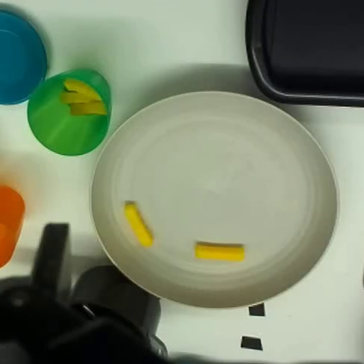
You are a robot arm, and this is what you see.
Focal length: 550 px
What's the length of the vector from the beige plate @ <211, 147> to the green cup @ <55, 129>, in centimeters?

16.0 centimeters

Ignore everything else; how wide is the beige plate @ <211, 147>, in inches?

9.9 inches

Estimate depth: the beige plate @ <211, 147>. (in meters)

0.564 meters

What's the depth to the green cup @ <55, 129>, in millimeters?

543 millimeters

